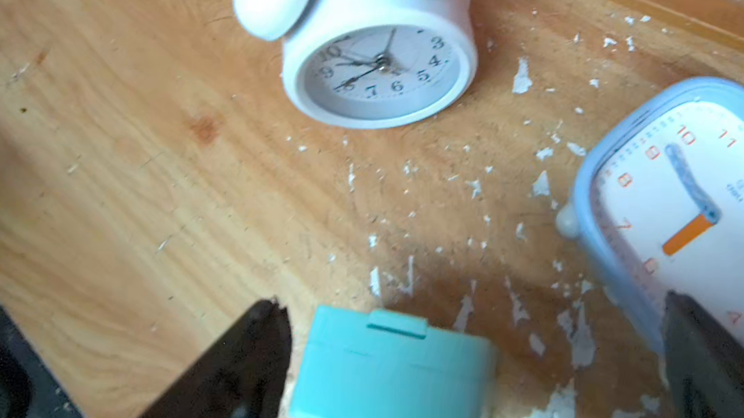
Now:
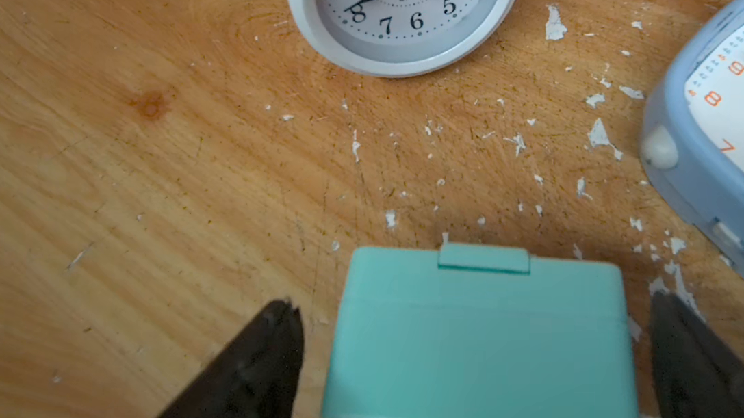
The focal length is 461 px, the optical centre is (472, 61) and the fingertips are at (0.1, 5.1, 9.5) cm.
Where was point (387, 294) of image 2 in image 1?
[332, 339]
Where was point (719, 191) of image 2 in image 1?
[602, 267]
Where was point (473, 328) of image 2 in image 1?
[383, 372]
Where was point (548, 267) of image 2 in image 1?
[438, 336]
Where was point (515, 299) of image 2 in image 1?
[412, 355]
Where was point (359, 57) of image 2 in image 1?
[347, 118]
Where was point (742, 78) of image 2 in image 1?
[655, 162]
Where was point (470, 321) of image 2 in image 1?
[382, 367]
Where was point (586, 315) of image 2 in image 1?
[456, 374]
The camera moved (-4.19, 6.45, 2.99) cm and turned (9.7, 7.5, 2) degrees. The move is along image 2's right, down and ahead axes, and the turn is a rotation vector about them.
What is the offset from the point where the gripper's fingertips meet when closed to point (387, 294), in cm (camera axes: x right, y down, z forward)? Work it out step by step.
Match in image 1: (332, 339)
Lens distortion: small, but non-square pixels can throw off triangulation
Depth ~ 9.6 cm
Right of the camera ~ -1.8 cm
Down from the camera ~ 4.5 cm
Offset = (right, down, depth) - fingertips = (-1.8, 4.5, 9.6) - (0.1, 5.1, 9.5) = (-1.9, -0.6, 0.1) cm
Between the fingers? yes
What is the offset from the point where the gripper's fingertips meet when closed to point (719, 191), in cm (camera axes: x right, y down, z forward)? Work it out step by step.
Match in image 1: (602, 267)
Lens distortion: small
Without the rotation = (602, 267) rotated by (-9.7, -7.5, -2) degrees = (557, 357)
Disparity in y = 357 - 191 = 166 px
Pixels from centre = 357 - 61 = 296 px
Depth = (focal length * move down - pixels from centre * move ahead) / disparity = (461 * 6.45 - 296 * 2.99) / 166 = (2973.45 - 885.04) / 166 = 2088.41 / 166 = 12.6 cm
Right of the camera ~ 6.8 cm
Down from the camera ~ 3.3 cm
Offset = (right, down, depth) - fingertips = (6.8, 3.3, 12.6) - (0.1, 5.1, 9.5) = (6.7, -1.8, 3.1) cm
Between the fingers? no
